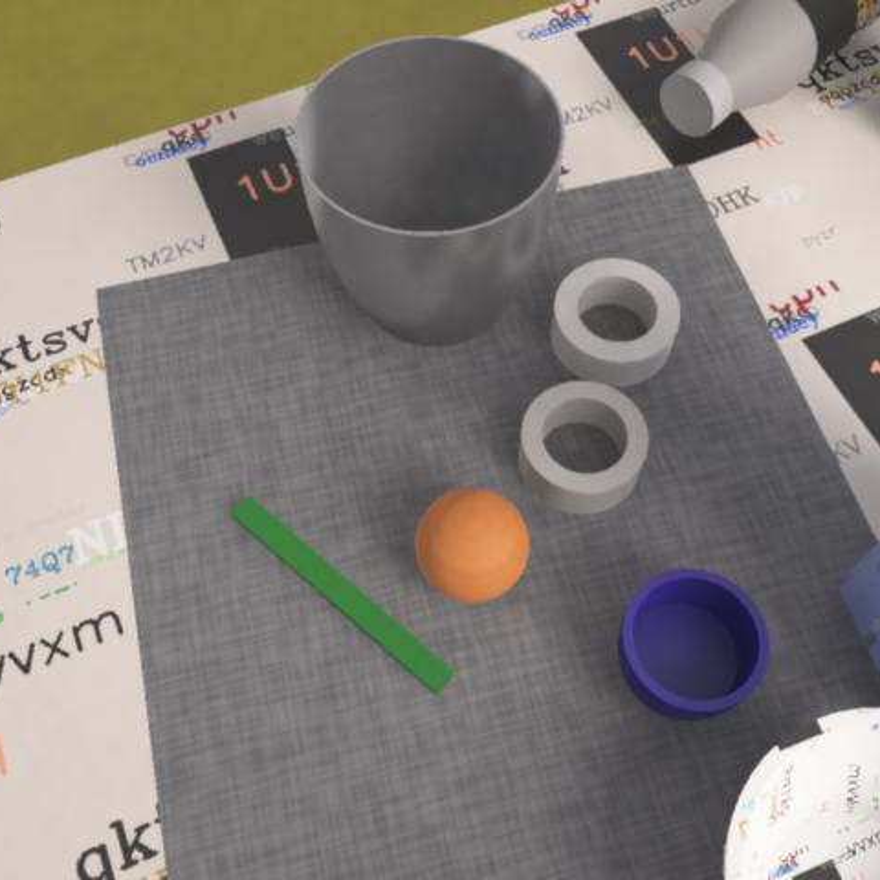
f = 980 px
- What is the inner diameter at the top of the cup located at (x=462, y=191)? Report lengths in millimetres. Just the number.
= 92
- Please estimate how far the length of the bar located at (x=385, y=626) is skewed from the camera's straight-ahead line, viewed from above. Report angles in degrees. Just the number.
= 47
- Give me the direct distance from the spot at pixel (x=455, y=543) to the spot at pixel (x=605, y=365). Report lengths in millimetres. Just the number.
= 104
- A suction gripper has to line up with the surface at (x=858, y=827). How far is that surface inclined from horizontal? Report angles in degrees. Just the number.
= 0
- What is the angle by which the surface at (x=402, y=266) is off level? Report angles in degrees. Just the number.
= 87
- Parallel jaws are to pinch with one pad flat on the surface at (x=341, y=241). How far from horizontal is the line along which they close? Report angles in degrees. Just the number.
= 3
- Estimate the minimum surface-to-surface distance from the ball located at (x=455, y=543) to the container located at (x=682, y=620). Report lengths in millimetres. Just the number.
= 37
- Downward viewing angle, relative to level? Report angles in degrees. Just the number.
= 62
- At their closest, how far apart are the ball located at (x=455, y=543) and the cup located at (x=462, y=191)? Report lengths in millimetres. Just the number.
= 67
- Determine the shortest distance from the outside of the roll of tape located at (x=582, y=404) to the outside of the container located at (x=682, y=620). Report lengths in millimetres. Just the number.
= 38
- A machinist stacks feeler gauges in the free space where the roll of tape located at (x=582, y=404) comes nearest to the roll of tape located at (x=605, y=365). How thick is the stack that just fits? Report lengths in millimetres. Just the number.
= 11
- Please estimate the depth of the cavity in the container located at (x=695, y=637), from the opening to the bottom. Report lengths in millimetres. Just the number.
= 22
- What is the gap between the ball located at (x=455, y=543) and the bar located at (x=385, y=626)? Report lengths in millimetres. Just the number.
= 18
